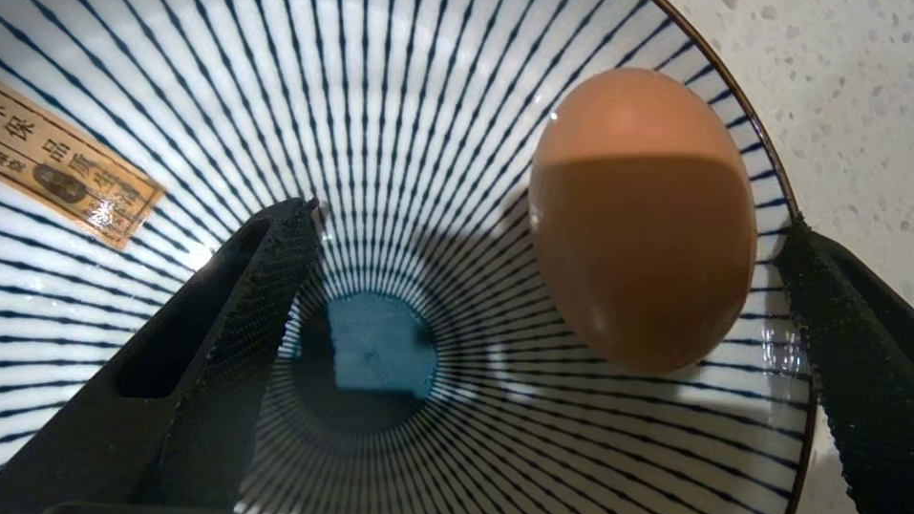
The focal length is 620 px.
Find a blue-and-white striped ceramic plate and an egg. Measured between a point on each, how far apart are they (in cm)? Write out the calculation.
Blue-and-white striped ceramic plate: pixel (339, 62), depth ≈ 12.4 cm
Egg: pixel (641, 199), depth ≈ 10.8 cm
Difference across the image ≈ 6.4 cm
Depth difference = 12.4 - 10.8 = 1.6 cm
Distance = sqrt(difference across the image^2 + depth difference^2) = sqrt(6.4^2 + 1.6^2) = 6.6 cm
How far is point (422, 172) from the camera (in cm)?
13.3
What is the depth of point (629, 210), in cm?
10.9
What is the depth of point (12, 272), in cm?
11.4
